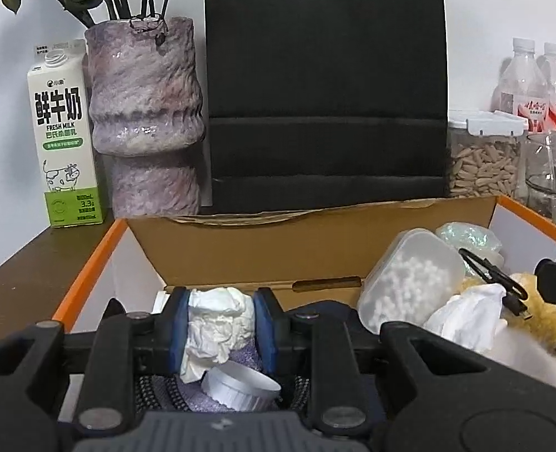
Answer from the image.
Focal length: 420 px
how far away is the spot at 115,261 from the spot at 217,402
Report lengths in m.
0.131
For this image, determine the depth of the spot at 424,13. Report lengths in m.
0.364
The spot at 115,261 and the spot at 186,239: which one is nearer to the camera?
spot at 115,261
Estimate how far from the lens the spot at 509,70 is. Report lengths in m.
0.465
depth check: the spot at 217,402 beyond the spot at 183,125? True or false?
false
